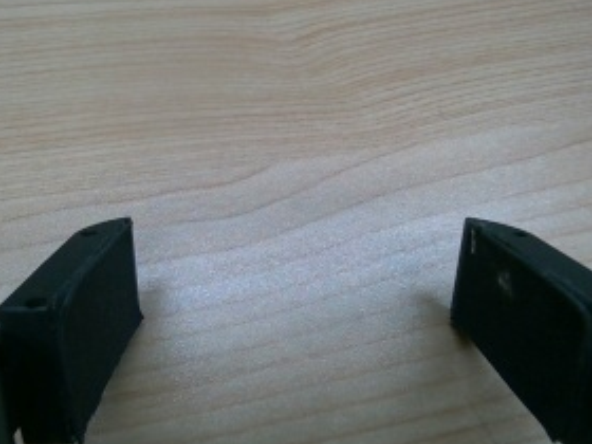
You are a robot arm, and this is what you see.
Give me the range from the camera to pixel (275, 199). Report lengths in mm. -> 120 mm
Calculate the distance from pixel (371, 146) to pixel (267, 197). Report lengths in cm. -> 3.4 cm
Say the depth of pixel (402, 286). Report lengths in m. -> 0.111 m
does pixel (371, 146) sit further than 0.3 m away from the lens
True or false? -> false
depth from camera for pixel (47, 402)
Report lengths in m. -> 0.061 m
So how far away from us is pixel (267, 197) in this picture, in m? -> 0.120 m
